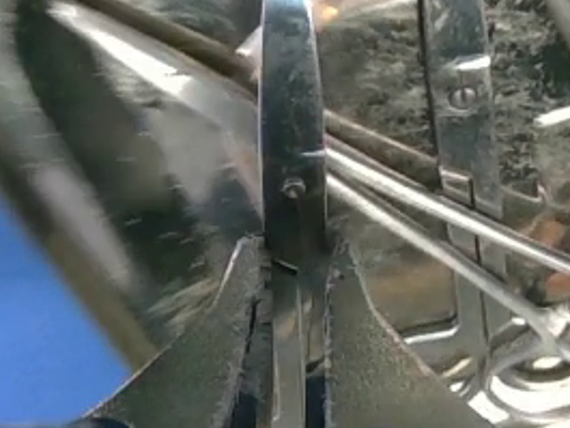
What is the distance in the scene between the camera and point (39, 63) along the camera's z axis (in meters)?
0.136

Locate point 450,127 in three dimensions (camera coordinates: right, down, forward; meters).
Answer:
(0.029, -0.015, 0.146)

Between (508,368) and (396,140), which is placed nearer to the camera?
(396,140)

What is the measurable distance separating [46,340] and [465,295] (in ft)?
0.287

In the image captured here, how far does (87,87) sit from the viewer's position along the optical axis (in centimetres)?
13.9

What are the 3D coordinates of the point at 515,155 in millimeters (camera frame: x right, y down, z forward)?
(42, -11, 151)

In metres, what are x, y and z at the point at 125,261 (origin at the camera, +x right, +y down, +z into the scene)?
(-0.030, 0.009, 0.166)

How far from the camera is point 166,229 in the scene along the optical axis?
16.1cm

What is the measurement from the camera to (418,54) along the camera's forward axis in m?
0.136

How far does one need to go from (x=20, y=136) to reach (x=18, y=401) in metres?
0.075

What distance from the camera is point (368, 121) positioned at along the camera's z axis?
0.145 meters

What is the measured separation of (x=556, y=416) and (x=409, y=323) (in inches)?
1.95

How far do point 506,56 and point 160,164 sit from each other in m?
0.063

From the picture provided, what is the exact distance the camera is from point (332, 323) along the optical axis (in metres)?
0.103

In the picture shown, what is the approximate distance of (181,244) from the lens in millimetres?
164

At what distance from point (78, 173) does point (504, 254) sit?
83 mm

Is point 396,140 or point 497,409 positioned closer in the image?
point 396,140

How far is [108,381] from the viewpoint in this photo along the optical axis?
0.192 m

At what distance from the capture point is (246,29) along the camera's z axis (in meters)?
0.132

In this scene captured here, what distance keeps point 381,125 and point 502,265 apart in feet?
0.143
